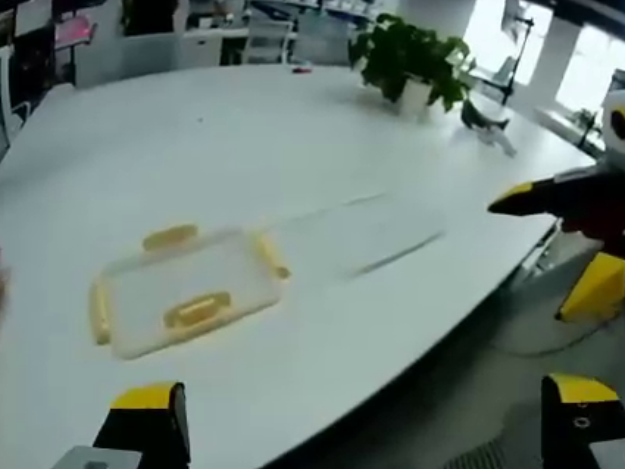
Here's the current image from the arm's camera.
(1) I wonder if pixel (574, 25) is further away from the camera than pixel (468, 234). Write 1 for yes and 0 for no.
Solution: 1
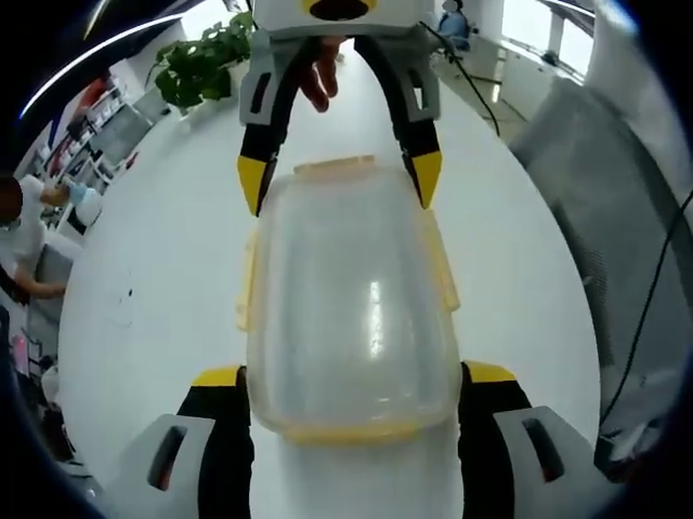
(2) I wonder if pixel (382, 452) is further away from the camera than pixel (186, 250). Write 1 for yes and 0 for no.
Solution: 0
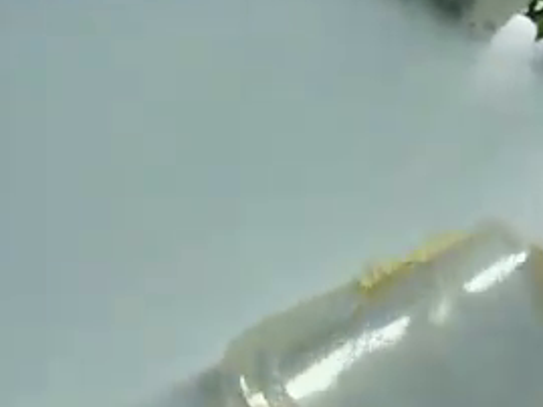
(3) I wonder if pixel (317, 111) is further away from the camera than pixel (105, 198). Write 1 for yes and 0 for no.
Solution: 1
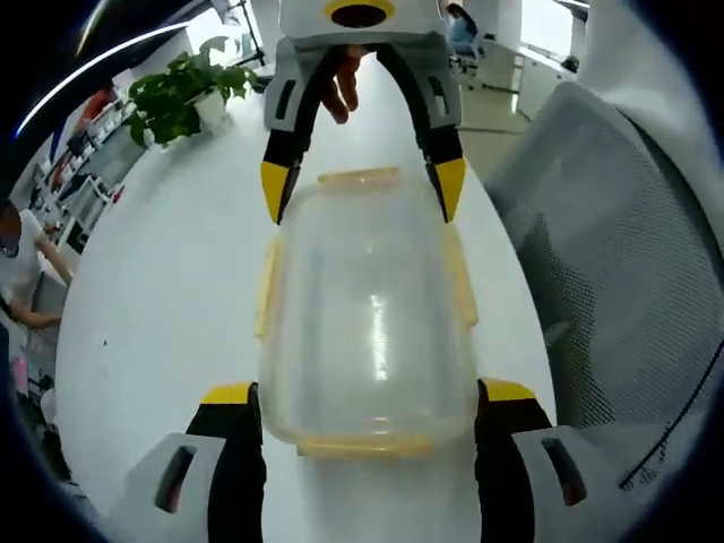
(4) I wonder if pixel (522, 401) is further away from the camera than pixel (223, 360). Write 1 for yes and 0 for no.
Solution: 0
